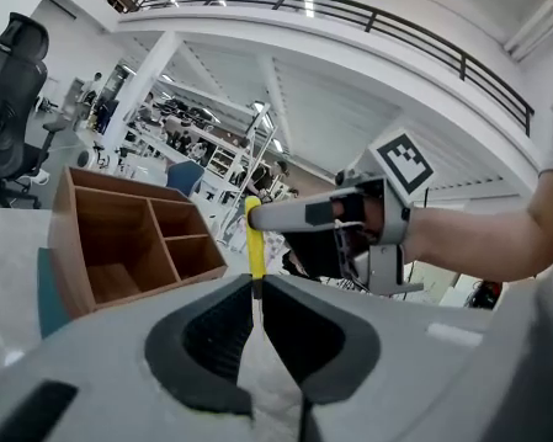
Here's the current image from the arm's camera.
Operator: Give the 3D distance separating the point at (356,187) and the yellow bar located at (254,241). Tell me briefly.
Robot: roughly 110 millimetres
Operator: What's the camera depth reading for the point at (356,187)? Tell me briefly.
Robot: Roughly 169 millimetres from the viewpoint.
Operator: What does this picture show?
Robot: A wide-angle view past dark gripper jaws shows a light tabletop with a brown compartmented box, a person's arm beside another gripper device with a black-and-white square marker, and a busy workspace behind.
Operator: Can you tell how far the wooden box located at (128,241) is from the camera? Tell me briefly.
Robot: Its depth is about 211 millimetres.
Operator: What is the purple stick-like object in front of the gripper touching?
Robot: It's yellow, not purple.
